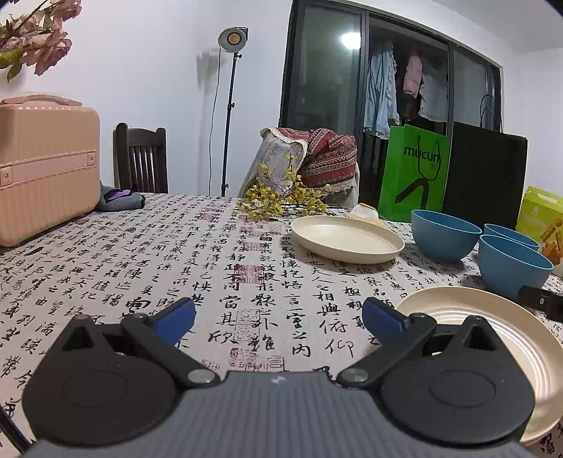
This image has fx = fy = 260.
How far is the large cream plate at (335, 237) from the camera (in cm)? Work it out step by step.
Real size ~ 19.3 cm
Opposite edges: (291, 229), (400, 251)
Size in pixels = sqrt((400 - 291)**2 + (251 - 229)**2) = 111 px
Depth = focal length * real size / size in pixels = 260 * 19.3 / 111 = 45.2 cm
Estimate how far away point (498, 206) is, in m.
0.564
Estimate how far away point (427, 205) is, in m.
0.679
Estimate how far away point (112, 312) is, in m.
0.209
